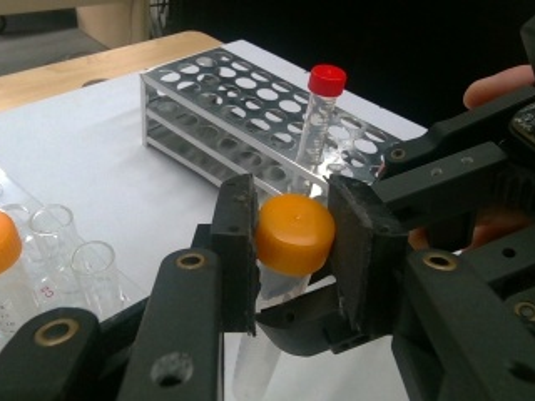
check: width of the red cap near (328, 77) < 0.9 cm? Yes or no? no
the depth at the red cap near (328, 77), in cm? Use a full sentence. The z-distance from the camera to the red cap near (328, 77) is 21 cm.
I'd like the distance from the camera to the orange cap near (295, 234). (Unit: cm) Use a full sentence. The distance from the camera to the orange cap near (295, 234) is 9 cm.
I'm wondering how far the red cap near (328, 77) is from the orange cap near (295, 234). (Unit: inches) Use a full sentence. The estimated distance from the red cap near (328, 77) to the orange cap near (295, 234) is 6 in.
